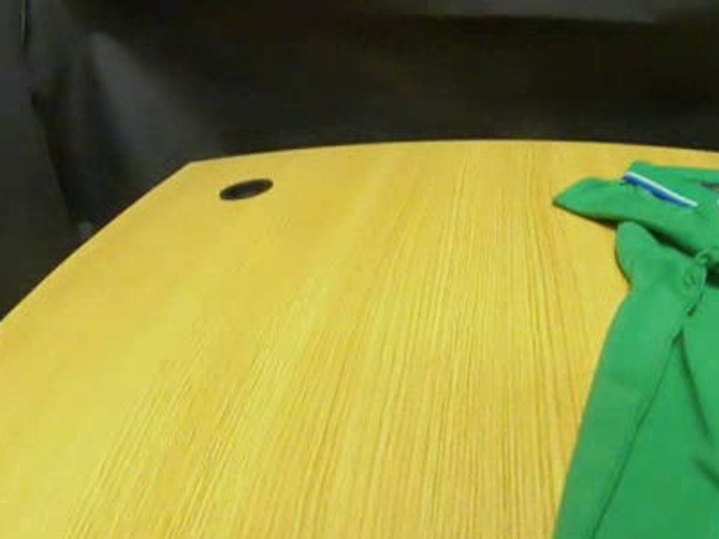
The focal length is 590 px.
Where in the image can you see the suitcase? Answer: This photo doesn't show any suitcase.
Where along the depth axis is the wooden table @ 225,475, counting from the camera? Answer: ~8.4 inches
